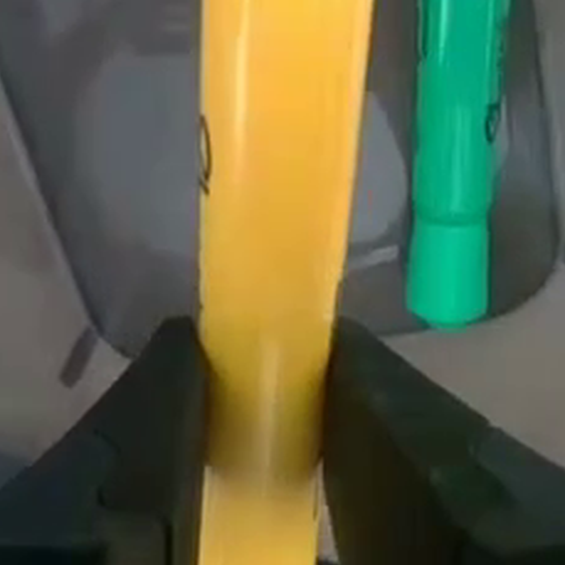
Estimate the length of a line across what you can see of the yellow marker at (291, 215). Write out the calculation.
Physical size ≈ 1.6 cm
Edges: (201, 213), (352, 218)
Apparent size = √((352 − 201)² + (218 − 213)²) = 151 px
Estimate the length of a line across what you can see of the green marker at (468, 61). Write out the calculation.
Physical size ≈ 1.6 cm
Edges: (417, 60), (501, 62)
Apparent size = √((501 − 417)² + (62 − 60)²) = 84 px
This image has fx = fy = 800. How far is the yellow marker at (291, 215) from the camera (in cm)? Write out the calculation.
Depth = focal length × physical size ÷ apparent size = 800 × 1.6 ÷ 151 = 8.5 cm
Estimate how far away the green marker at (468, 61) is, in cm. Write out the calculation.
Depth = focal length × physical size ÷ apparent size = 800 × 1.6 ÷ 84 = 15.2 cm
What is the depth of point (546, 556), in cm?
5.0
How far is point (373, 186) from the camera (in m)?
0.188
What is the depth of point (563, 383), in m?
0.201
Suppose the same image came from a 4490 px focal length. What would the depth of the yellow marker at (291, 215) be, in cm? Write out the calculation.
Depth = focal length × physical size ÷ apparent size = 4490 × 1.6 ÷ 151 = 47.6 cm
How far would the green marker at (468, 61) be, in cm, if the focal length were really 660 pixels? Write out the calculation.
Depth = focal length × physical size ÷ apparent size = 660 × 1.6 ÷ 84 = 12.6 cm
